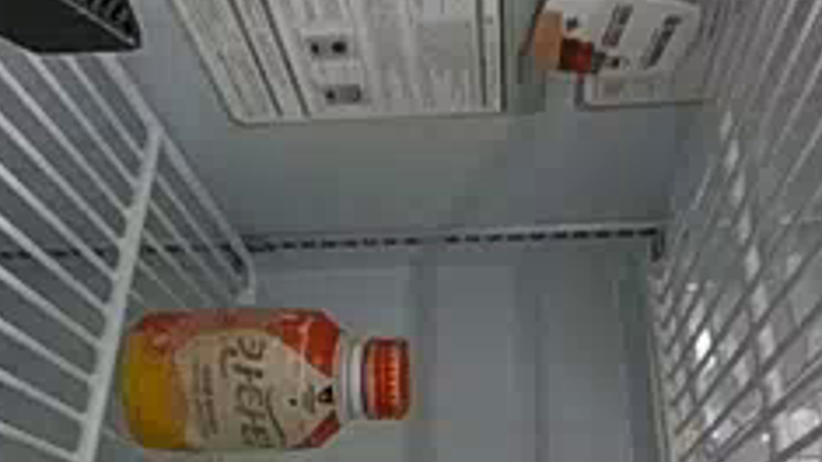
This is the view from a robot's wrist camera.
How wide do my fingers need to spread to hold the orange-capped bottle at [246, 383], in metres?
0.063

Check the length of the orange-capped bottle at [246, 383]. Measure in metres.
0.131

